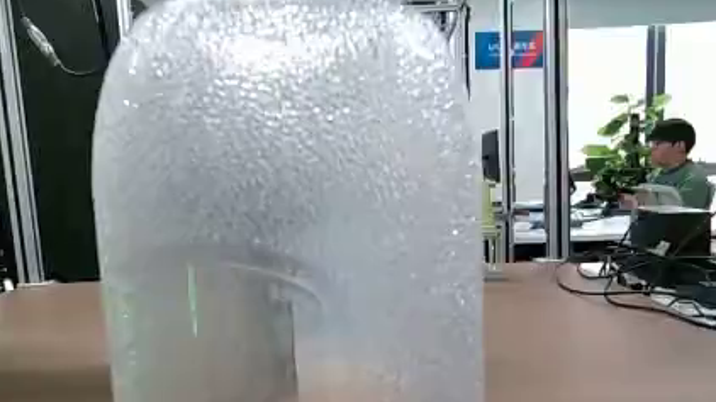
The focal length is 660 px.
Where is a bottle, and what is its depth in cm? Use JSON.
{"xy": [301, 284], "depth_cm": 12.7}
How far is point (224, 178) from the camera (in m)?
0.122
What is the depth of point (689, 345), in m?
0.709
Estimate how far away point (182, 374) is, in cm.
12.9
